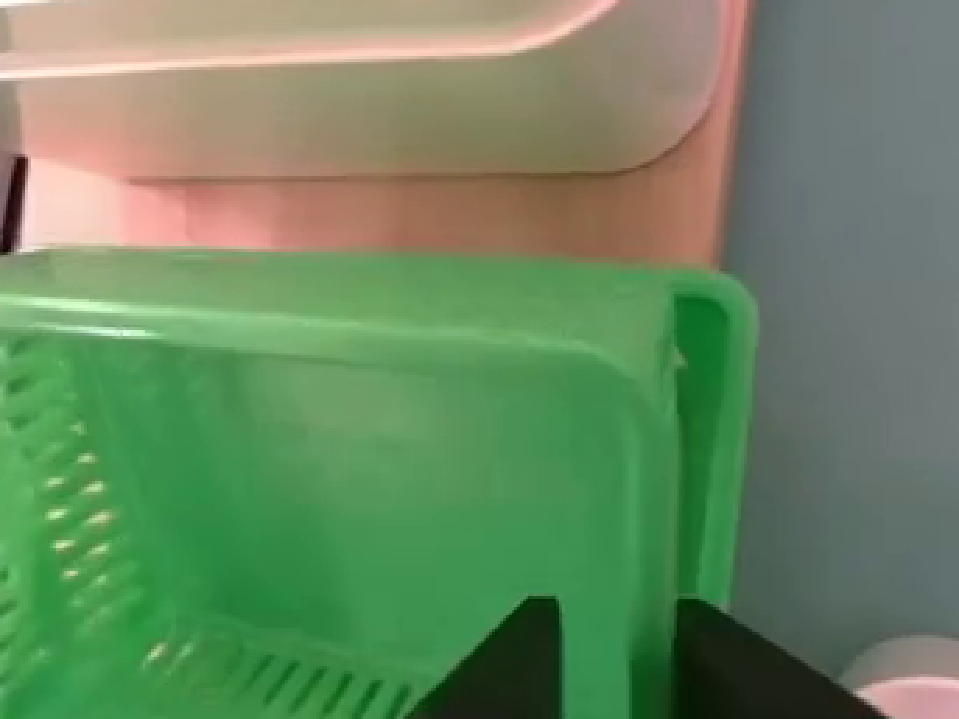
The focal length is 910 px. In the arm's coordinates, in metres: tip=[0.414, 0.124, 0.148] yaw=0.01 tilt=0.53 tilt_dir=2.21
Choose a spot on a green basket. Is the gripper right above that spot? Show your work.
Green basket: pixel (194, 482)
Where the gripper would land: (746, 584)
Gap right in the picture ≈ -0.116 m
Gap up in the picture ≈ 0.026 m
Picture right, in the arm's axes = (cos(yaw), sin(yaw)) = (cos(0.01), sin(0.01)) = (1.000, 0.010)
Picture up, in the arm's axes = (-sin(yaw), cos(yaw)) = (-0.010, 1.000)
Move = gap right * picture right + gap up * picture up = -0.116 * (1.000, 0.010) + 0.026 * (-0.010, 1.000) = (-0.116, 0.025) m
New position = tip + move = (0.414, 0.124) + (-0.116, 0.025) = (0.298, 0.149) m
Distance to move = sqrt((-0.116)^2 + 0.025^2) = 0.119 m
Lined up (within 0.02 m)? 0.119 >= 0.02, so no
